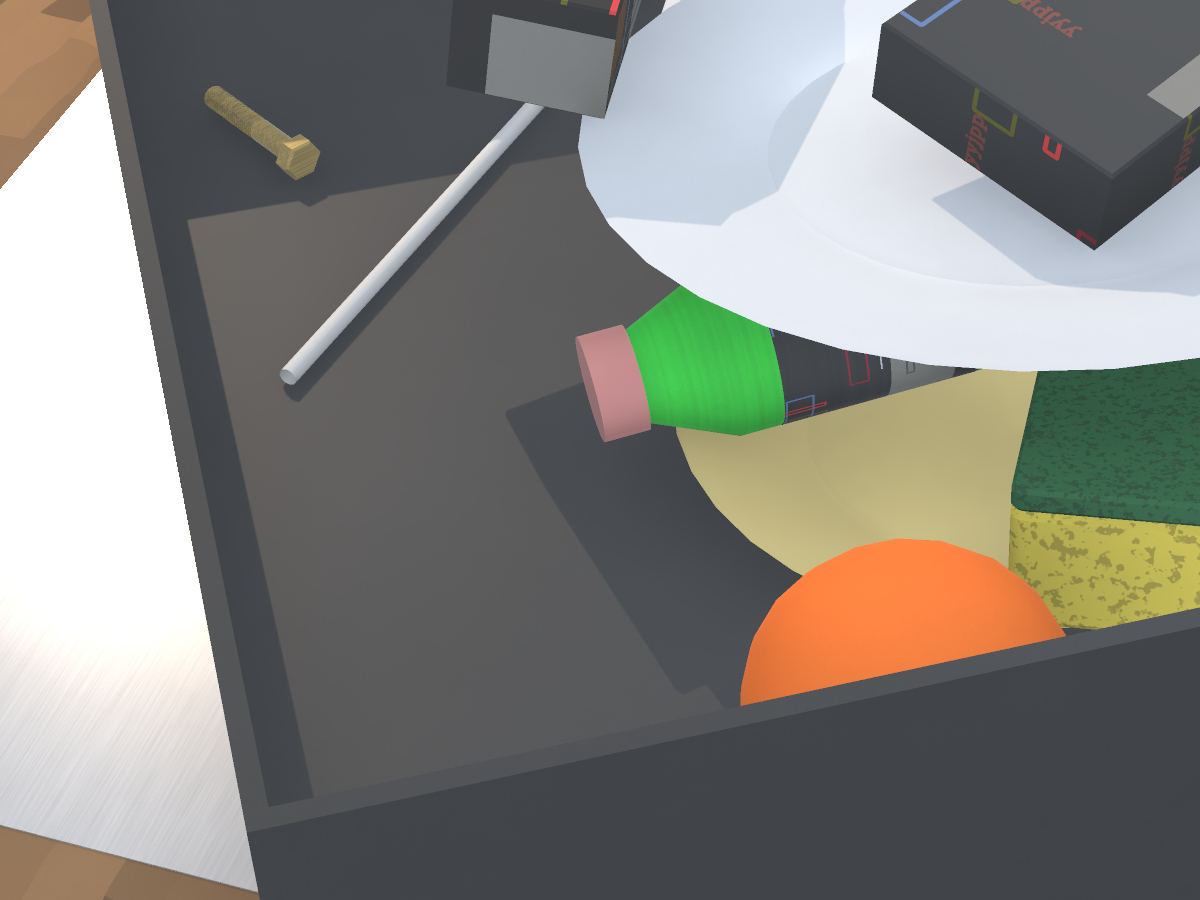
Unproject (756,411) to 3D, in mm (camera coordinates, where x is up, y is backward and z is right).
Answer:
(10, -638, 42)

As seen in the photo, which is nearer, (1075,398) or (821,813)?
(821,813)

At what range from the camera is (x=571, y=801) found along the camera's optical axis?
38.7 centimetres

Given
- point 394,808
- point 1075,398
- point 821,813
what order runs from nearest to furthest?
point 394,808
point 821,813
point 1075,398

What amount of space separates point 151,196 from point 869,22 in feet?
0.786

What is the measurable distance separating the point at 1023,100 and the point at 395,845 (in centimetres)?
31.0

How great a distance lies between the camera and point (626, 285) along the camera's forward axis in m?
0.735

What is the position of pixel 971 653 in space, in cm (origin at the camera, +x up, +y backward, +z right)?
(-4.4, -51.2, 8.0)

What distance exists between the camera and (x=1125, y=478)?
0.559 metres

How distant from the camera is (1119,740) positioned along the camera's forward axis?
0.415 metres

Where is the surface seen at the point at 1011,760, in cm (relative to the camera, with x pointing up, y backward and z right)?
(-5.4, -41.1, 7.1)

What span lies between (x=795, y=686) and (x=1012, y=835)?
0.335 feet

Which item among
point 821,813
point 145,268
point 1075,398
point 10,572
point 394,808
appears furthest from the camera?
point 10,572

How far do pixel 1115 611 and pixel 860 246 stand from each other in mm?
124

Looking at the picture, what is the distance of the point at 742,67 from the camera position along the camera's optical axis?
69.9 cm

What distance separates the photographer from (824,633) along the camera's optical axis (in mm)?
522

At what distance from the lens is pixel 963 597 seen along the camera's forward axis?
0.521m

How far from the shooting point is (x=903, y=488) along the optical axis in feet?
2.166

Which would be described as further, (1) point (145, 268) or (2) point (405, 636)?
(2) point (405, 636)

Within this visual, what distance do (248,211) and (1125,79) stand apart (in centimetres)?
29.3

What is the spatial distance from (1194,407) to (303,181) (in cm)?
32.0

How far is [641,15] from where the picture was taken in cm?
84.8

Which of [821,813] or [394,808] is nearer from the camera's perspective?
[394,808]
